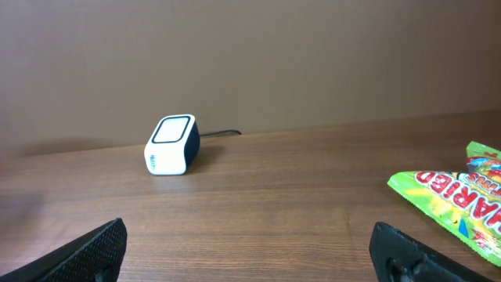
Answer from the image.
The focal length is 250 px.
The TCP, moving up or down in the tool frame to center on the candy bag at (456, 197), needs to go 11.3 cm down.
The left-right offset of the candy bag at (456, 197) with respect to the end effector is 24.4 cm to the right.
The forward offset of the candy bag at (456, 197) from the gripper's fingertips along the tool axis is 17.1 cm.
